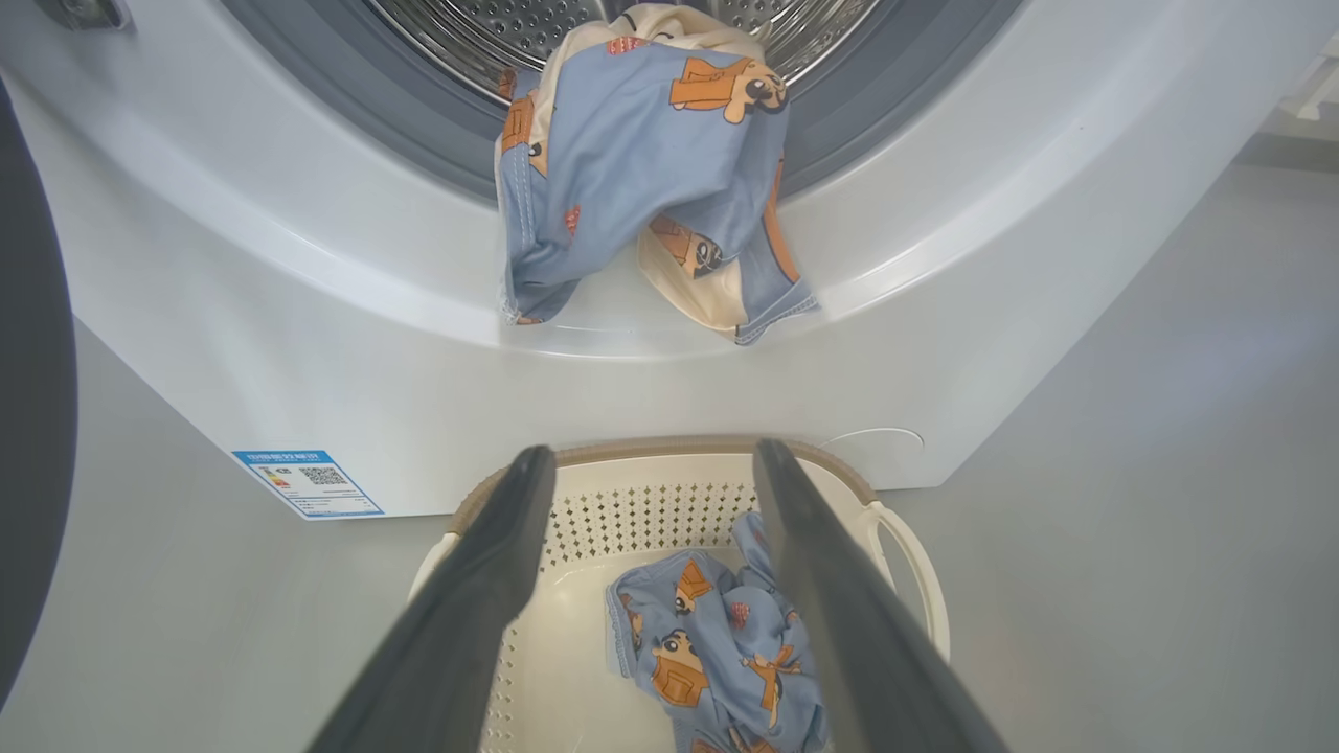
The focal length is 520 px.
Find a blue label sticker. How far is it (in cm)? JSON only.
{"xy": [304, 477], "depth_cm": 36.4}
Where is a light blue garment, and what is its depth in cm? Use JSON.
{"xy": [649, 158], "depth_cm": 18.7}
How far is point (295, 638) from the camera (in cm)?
38.1
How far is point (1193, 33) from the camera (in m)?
0.185
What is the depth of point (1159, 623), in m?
0.383
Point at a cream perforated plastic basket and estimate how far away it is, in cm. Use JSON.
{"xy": [653, 495], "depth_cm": 38.6}
